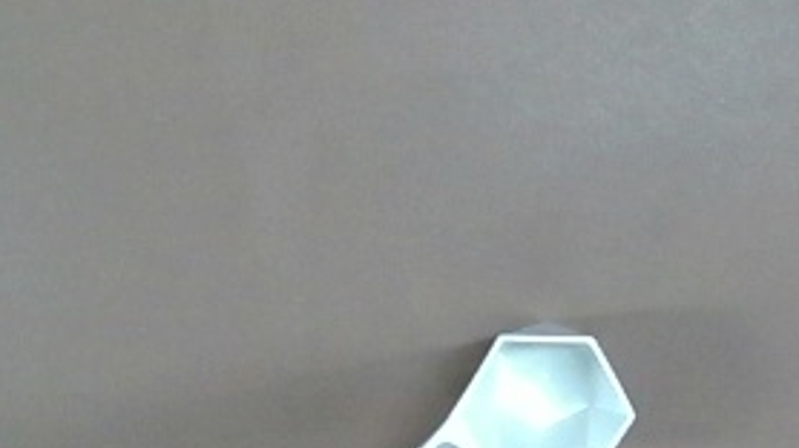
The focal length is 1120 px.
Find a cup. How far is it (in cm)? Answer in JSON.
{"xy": [538, 417], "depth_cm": 58.4}
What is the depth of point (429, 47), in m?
0.596
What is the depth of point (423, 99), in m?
0.602
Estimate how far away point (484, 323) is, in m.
0.624
